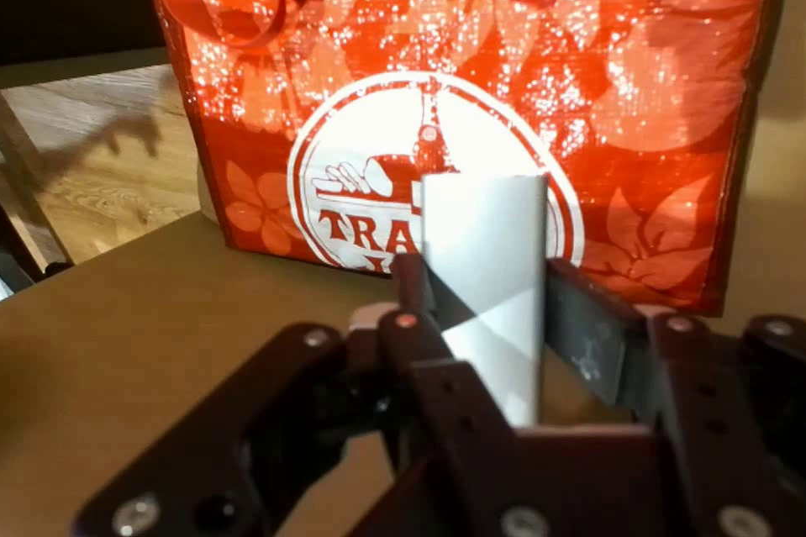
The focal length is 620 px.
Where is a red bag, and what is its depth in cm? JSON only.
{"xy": [393, 56], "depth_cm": 29.2}
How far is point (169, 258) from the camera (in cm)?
40.1
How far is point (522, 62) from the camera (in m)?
0.27
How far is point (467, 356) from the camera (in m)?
0.17
